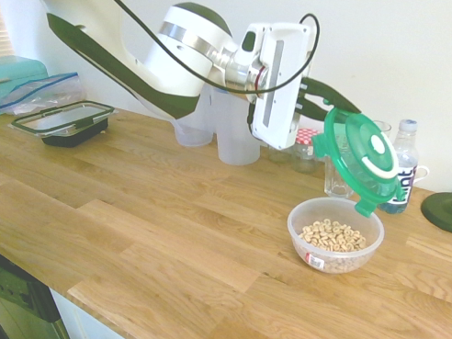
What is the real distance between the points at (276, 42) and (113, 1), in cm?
24.2
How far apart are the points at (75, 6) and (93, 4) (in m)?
0.017
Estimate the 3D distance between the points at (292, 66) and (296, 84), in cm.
2.7
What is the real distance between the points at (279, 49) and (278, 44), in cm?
0.7
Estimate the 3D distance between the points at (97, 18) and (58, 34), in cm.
5.0
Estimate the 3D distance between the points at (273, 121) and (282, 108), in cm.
3.0
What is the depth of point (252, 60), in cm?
54.9
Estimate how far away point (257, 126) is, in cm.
60.6
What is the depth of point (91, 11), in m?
0.361
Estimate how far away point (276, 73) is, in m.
0.554
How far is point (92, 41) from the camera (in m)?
0.386
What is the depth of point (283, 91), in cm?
55.3
